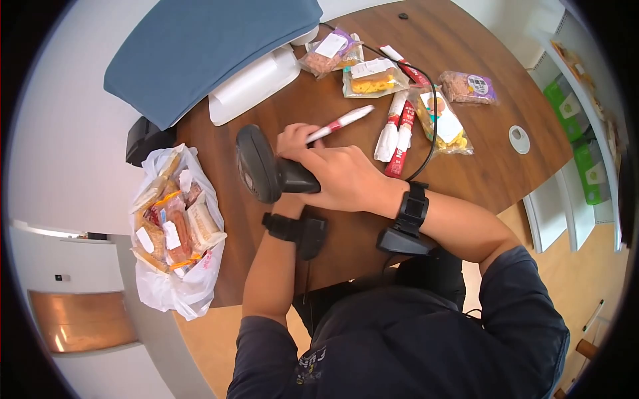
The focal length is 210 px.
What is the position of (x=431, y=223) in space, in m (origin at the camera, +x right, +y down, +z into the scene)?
(0.140, 0.034, 0.234)

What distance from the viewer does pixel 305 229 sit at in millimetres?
309

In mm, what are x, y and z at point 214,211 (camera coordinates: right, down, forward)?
(-229, 31, 398)

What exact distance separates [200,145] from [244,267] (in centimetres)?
33.2

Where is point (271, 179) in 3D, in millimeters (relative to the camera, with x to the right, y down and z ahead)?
(-54, -19, 218)

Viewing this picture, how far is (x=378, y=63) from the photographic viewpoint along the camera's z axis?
310 millimetres

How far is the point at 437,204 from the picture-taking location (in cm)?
23.3

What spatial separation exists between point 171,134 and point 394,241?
2.064ft

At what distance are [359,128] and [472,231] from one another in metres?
0.25

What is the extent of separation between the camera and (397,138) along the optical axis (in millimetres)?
310

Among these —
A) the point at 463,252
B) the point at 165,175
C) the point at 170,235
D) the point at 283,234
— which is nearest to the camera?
the point at 463,252

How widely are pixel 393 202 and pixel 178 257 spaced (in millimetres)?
424

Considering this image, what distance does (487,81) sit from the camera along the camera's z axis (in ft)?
0.82

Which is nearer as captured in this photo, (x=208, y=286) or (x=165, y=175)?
(x=208, y=286)

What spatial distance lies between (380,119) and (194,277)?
49.2 cm

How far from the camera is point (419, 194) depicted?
0.785 feet

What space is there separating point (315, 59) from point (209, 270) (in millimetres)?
467

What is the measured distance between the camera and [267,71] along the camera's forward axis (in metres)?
0.40

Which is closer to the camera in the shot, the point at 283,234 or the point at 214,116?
the point at 283,234

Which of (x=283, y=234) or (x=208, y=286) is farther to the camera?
(x=208, y=286)

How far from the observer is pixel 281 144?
33.8 centimetres

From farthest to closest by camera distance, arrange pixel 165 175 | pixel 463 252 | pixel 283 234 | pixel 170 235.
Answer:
pixel 165 175
pixel 170 235
pixel 283 234
pixel 463 252

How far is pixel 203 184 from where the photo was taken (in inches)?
15.83
